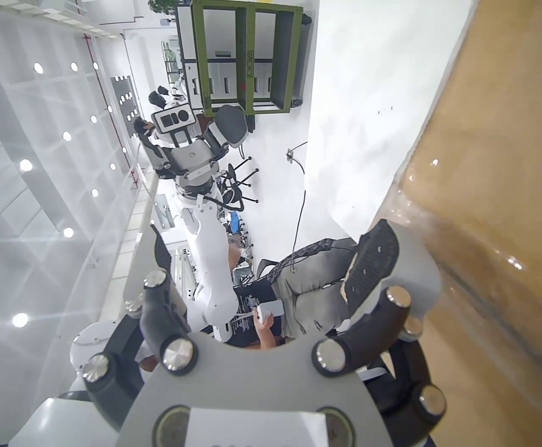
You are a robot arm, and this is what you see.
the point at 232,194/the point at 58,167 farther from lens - the point at 58,167
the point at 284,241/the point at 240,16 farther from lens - the point at 284,241
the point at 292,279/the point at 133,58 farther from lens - the point at 133,58
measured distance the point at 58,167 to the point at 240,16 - 4.88 m
